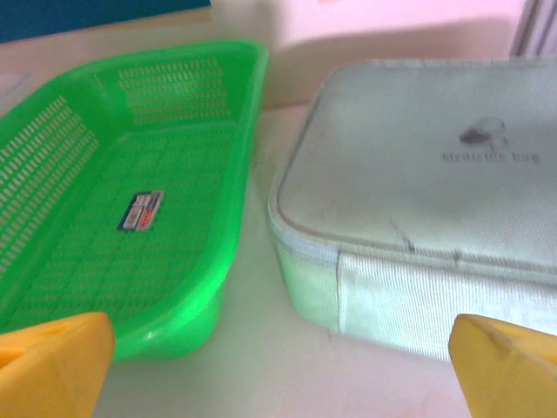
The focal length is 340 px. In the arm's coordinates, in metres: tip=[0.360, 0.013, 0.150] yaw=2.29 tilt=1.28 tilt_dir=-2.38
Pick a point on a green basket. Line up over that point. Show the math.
Green basket: at (151, 122)
Going straight down, the gripper lands at: (300, 394)
Error right in the image ≈ -0.194 m
Error up in the image ≈ 0.366 m
Image right, in the arm's axes = (cos(yaw), sin(yaw)) = (cos(2.29), sin(2.29)) = (-0.659, 0.752)
Image up, in the arm's axes = (-sin(yaw), cos(yaw)) = (-0.752, -0.659)
Move = error right * image right + error up * image up = -0.194 * (-0.659, 0.752) + 0.366 * (-0.752, -0.659) = (-0.147, -0.387) m
New position = tip + move = (0.360, 0.013) + (-0.147, -0.387) = (0.213, -0.374) m
Distance to move = sqrt((-0.147)^2 + (-0.387)^2) = 0.414 m
Lined up before moving (within 0.02 m)? 0.414 >= 0.02, so no
